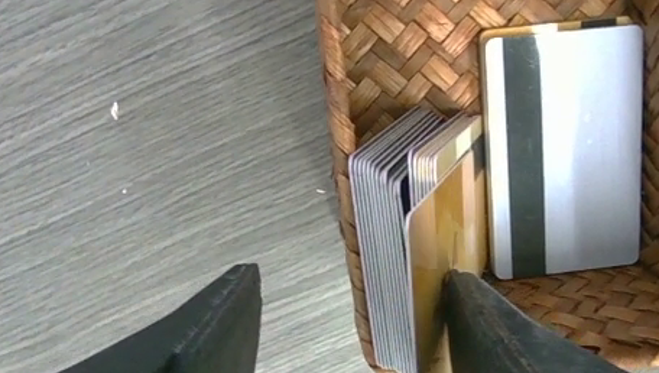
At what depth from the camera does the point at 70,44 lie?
21.1cm

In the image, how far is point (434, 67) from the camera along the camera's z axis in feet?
0.698

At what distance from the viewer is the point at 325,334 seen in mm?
238

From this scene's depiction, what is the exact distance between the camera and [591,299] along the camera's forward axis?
197 mm

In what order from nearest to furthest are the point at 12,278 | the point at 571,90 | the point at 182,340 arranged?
the point at 182,340 → the point at 571,90 → the point at 12,278

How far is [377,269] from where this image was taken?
14.6 centimetres

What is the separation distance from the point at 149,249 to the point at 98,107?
5.3cm

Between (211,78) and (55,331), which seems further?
(55,331)

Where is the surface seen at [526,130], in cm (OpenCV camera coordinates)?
(6.7, -1.9, 21.0)

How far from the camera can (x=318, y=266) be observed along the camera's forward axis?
0.232 meters

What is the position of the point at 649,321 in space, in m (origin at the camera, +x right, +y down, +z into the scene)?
(0.095, 0.040, 0.178)

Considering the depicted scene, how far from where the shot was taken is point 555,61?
0.674ft

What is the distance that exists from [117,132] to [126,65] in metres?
0.023

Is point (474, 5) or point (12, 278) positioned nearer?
point (474, 5)

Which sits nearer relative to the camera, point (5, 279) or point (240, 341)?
point (240, 341)

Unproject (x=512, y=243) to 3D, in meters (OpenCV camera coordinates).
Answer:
(0.065, 0.020, 0.219)

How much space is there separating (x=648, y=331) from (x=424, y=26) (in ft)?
0.388

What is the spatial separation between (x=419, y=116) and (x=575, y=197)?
6.4 cm

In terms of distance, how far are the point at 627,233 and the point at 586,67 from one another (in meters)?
0.062

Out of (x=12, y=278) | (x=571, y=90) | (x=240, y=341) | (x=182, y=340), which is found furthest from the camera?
(x=12, y=278)

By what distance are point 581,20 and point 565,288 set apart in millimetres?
91

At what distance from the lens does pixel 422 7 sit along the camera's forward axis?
0.208m

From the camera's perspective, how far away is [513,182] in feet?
0.703
